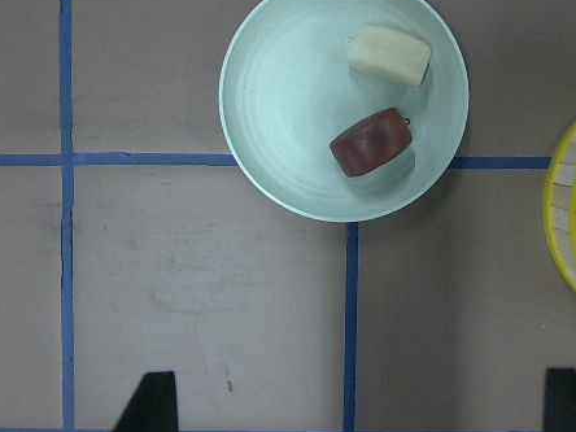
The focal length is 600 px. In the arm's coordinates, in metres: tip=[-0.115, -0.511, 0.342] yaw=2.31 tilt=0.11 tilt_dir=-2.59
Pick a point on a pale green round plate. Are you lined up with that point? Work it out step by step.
Pale green round plate: at (289, 90)
Spot straight below the gripper: (320, 233)
Offset right in the picture ≈ -0.023 m
Offset up in the picture ≈ 0.121 m
Picture right, in the arm's axes = (cos(yaw), sin(yaw)) = (cos(2.31), sin(2.31)) = (-0.674, 0.739)
Picture up, in the arm's axes = (-sin(yaw), cos(yaw)) = (-0.739, -0.674)
Move = offset right × picture right + offset up × picture up = -0.023 × (-0.674, 0.739) + 0.121 × (-0.739, -0.674) = (-0.074, -0.099) m
Goal = tip + move = (-0.115, -0.511) + (-0.074, -0.099) = (-0.189, -0.610) m
Distance to move = √((-0.074)² + (-0.099)²) = 0.124 m
Lined up (within 0.02 m)? 0.124 ≥ 0.02, so no
